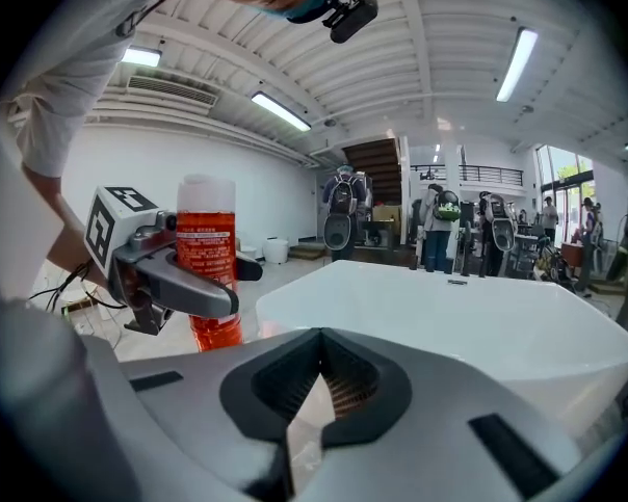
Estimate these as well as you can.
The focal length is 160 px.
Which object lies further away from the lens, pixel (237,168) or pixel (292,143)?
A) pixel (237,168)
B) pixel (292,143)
B
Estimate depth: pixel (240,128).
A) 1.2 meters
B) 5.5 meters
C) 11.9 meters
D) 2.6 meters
D
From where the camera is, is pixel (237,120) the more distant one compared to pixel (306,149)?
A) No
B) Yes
A
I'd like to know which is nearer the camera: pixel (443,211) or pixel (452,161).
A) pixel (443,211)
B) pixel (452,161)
A
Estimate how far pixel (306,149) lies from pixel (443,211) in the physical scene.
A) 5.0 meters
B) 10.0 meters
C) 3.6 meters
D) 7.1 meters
C
